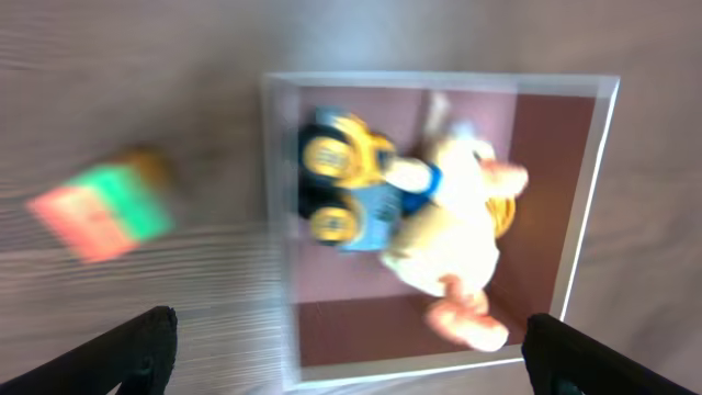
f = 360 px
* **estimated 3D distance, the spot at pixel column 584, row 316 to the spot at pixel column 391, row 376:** 266 millimetres
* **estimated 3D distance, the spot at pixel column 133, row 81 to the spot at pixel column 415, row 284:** 240 millimetres
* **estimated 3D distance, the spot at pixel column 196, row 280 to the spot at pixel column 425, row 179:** 201 millimetres
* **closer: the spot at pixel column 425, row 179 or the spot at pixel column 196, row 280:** the spot at pixel column 425, row 179
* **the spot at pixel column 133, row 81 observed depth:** 240 millimetres
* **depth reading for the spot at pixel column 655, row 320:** 406 millimetres
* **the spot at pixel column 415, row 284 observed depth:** 255 millimetres
